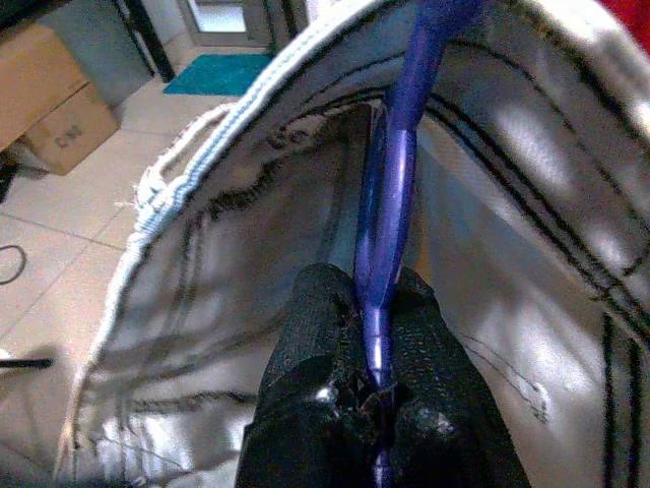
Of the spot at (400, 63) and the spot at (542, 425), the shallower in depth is the spot at (400, 63).
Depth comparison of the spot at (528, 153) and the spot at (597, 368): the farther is the spot at (597, 368).
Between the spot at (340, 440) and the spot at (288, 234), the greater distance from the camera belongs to the spot at (288, 234).
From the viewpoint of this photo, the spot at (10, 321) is 104.9 cm away.
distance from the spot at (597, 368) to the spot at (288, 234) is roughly 8.6 cm
